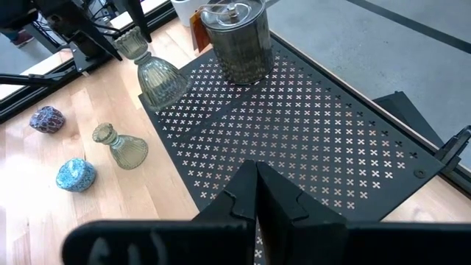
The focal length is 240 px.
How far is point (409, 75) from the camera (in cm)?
134.3
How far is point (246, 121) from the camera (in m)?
0.30
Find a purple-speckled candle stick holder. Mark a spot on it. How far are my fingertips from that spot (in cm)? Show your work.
Where the fingertips would meet: pixel (257, 172), depth ≈ 10.9 cm
Purple-speckled candle stick holder: pixel (48, 120), depth ≈ 55.0 cm
Forward = object depth - fingertip depth = 55.0 - 10.9 = 44.1 cm
Right of the fingertips ≈ -44.2 cm
Down from the fingertips ≈ -4.4 cm
Distance = √(forward² + right² + down²) = √(44.1² + (-44.2)² + (-4.4)²) = 62.6 cm
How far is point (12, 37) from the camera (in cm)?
262.6
